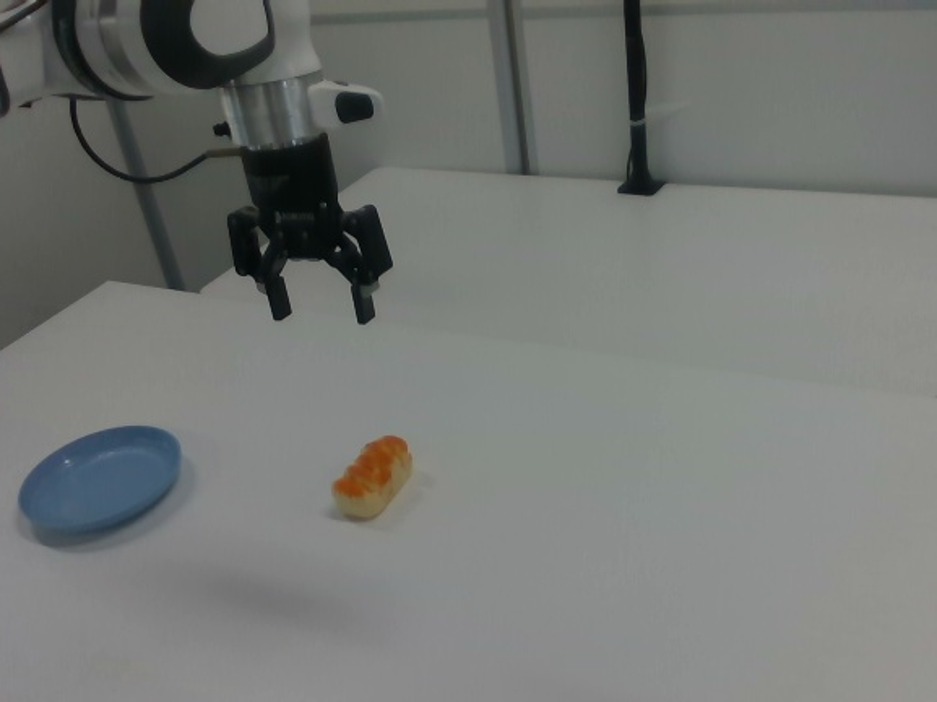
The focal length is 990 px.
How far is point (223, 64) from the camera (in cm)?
71.2
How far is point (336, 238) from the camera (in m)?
0.868
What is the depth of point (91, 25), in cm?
70.0
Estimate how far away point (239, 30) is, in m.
0.714
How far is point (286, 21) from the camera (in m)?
0.768
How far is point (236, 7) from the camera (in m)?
0.709
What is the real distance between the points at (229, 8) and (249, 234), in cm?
22.7
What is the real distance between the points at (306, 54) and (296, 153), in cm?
7.8
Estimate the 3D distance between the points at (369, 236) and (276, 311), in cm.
13.3
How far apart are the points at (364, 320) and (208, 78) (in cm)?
25.0
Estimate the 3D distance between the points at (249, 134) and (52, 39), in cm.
15.4
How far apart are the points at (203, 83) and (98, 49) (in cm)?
7.7
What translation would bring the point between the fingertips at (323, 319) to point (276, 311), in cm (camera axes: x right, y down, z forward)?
-4.4, -0.8, 0.4
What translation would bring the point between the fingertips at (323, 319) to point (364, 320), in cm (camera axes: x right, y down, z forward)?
4.1, 0.3, -2.9
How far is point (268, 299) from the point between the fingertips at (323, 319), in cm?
5.4
